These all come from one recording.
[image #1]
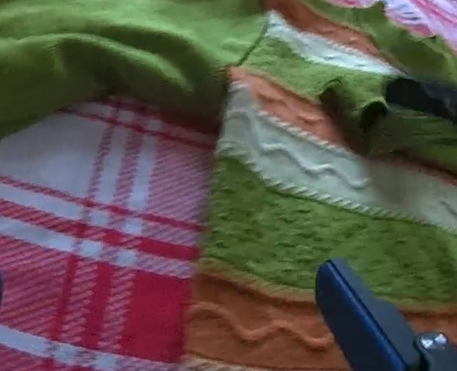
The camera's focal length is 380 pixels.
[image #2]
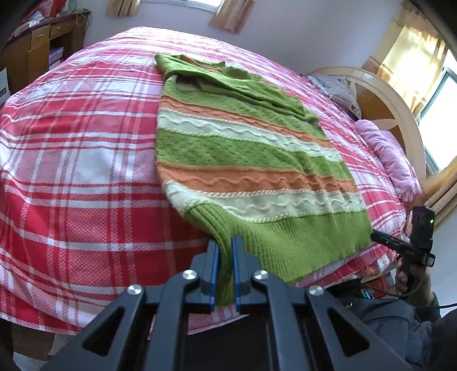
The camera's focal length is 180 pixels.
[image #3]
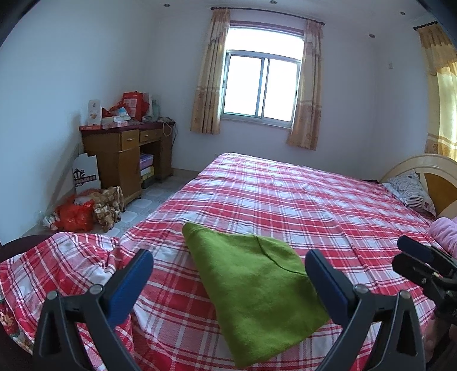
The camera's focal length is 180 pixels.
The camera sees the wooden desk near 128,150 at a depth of 148cm.
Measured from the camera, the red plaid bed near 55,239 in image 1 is 13cm away.
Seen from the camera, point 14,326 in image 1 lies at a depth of 11cm.
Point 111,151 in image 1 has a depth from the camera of 16cm.
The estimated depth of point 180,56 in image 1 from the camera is 19cm.
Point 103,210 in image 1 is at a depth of 15cm.
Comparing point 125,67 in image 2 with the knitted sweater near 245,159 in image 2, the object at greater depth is point 125,67 in image 2.
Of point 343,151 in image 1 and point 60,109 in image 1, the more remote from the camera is point 343,151 in image 1.
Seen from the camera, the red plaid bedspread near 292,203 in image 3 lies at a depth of 73cm.
